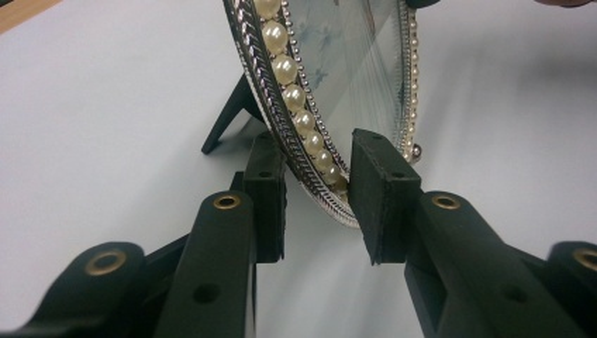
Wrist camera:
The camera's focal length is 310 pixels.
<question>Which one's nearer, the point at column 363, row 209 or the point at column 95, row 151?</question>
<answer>the point at column 363, row 209</answer>
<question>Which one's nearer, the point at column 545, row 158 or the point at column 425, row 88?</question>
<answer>the point at column 545, row 158</answer>
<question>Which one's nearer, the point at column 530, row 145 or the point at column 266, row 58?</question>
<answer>the point at column 266, row 58</answer>
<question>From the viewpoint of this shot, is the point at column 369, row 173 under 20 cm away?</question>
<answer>yes</answer>
